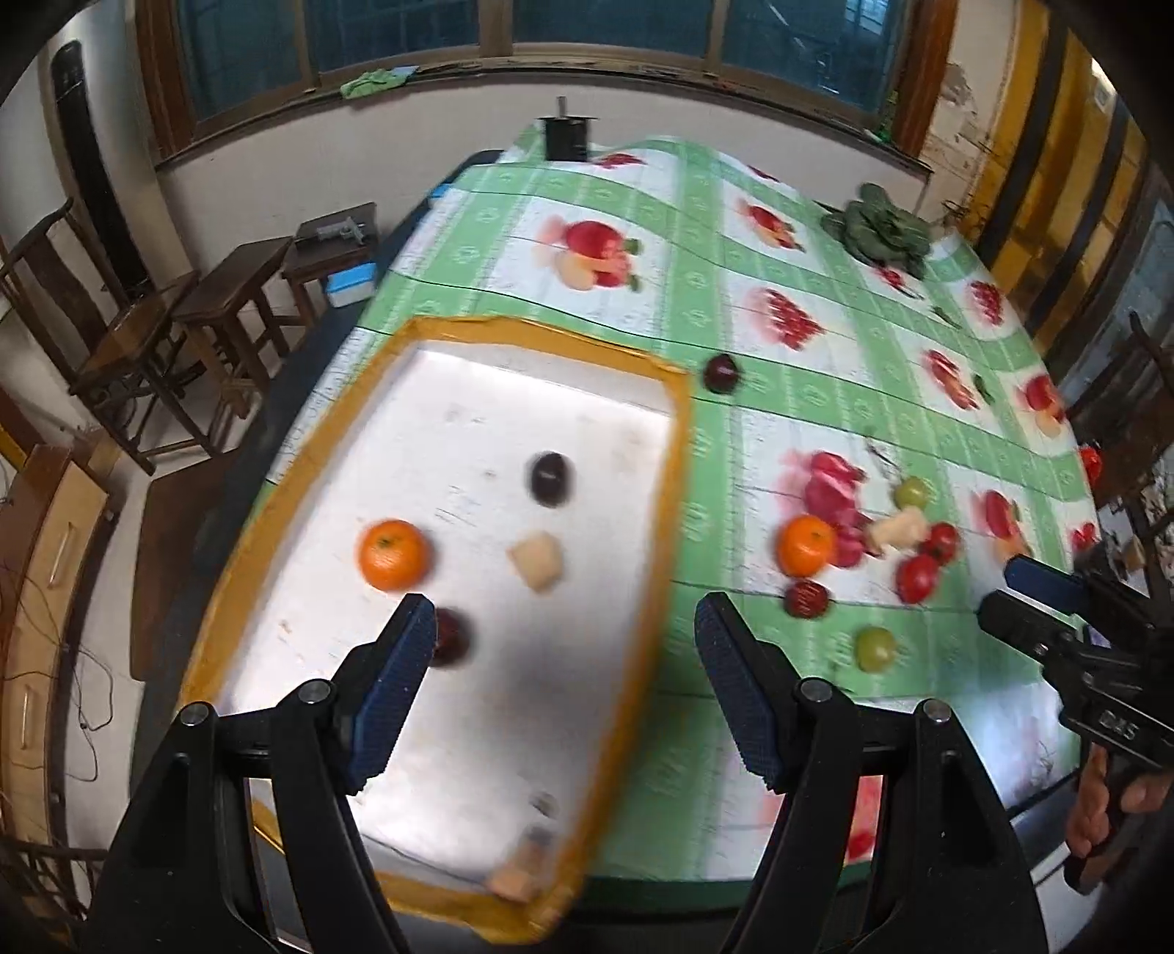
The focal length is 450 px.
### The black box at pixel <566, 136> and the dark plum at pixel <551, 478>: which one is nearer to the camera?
dark plum

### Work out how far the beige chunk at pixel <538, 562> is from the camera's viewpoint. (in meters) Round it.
0.21

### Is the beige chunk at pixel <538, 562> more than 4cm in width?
no

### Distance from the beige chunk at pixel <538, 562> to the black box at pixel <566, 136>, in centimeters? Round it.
50

